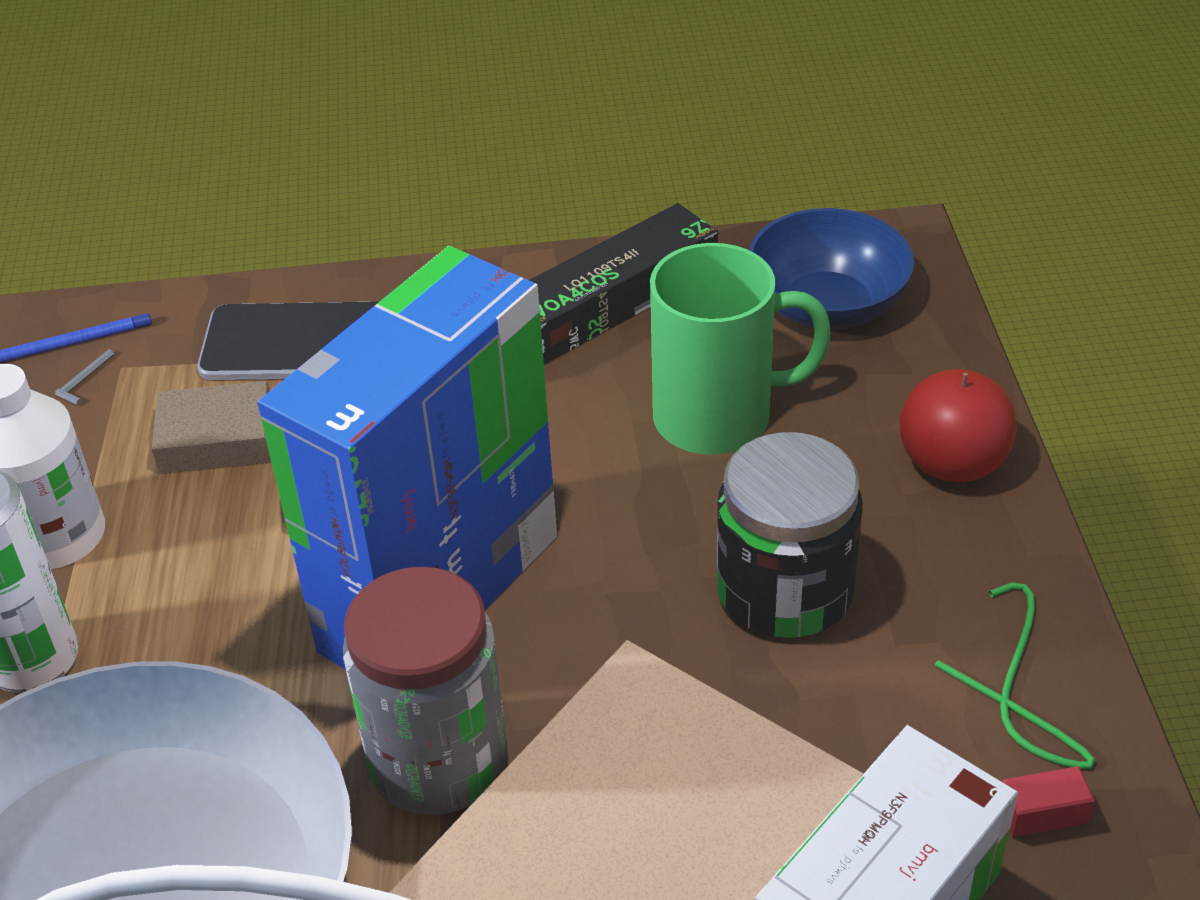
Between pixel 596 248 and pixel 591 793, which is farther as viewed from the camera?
pixel 596 248

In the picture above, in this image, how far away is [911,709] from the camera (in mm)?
959

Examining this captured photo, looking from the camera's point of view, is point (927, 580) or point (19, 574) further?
point (927, 580)

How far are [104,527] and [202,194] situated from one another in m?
1.643

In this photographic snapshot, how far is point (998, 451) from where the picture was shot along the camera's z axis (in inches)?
41.16

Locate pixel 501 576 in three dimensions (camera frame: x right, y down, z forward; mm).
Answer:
(-57, 74, 1019)

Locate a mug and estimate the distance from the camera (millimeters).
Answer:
(723,355), 1048 millimeters

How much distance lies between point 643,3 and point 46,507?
215.3 cm

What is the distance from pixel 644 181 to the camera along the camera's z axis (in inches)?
103.11

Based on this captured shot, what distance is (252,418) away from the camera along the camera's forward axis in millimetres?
1110

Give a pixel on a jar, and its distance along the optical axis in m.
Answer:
(788,534), 0.935 m

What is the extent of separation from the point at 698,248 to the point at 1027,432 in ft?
0.789

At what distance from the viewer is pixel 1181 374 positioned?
7.467 ft

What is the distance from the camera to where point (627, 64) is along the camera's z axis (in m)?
2.849

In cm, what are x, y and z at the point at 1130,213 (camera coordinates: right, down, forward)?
(76.4, -34.1, 252.2)

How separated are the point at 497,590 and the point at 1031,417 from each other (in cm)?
36.5

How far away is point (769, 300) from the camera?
3.421 ft

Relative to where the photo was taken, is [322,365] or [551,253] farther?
[551,253]

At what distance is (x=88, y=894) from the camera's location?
0.618 m
